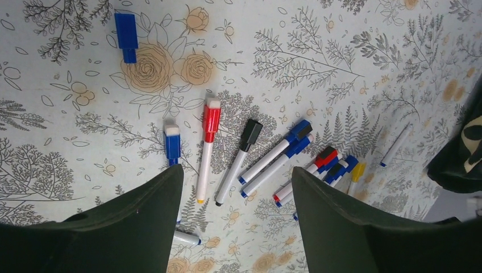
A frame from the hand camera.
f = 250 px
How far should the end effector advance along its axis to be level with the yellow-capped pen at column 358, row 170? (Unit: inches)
around 4.8in

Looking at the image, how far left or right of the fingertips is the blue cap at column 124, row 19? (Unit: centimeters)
7.8cm to the left

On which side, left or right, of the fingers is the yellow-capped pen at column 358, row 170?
right

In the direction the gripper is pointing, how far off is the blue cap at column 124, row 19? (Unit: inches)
around 3.4in

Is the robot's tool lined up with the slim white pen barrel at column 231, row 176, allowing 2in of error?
no

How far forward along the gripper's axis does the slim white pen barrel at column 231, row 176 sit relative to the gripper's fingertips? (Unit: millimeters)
around 59mm

